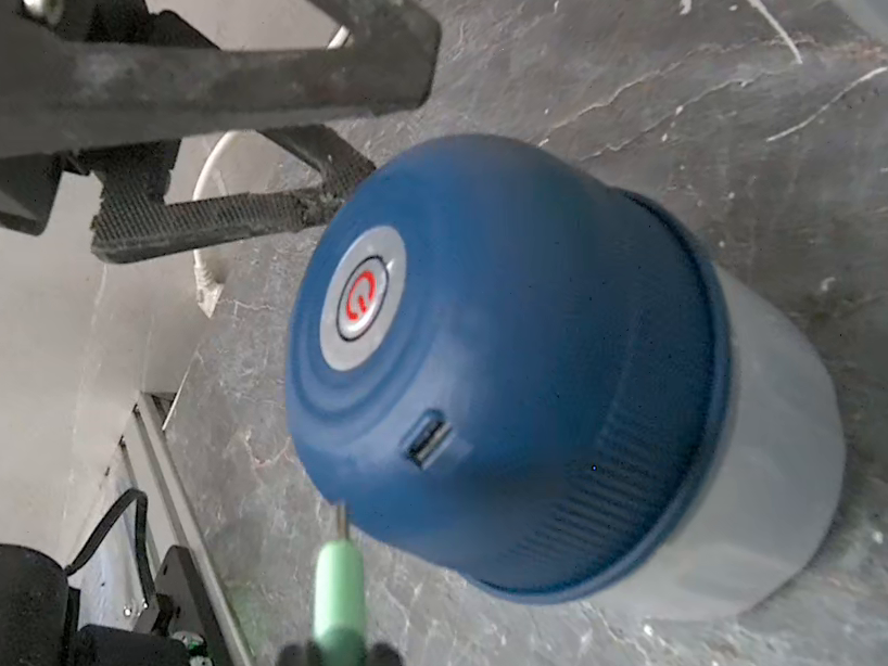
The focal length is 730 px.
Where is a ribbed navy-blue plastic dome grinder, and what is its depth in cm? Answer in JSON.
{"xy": [509, 332], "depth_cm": 12.5}
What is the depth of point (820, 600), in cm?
16.3
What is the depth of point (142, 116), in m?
0.13
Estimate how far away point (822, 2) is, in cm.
21.6
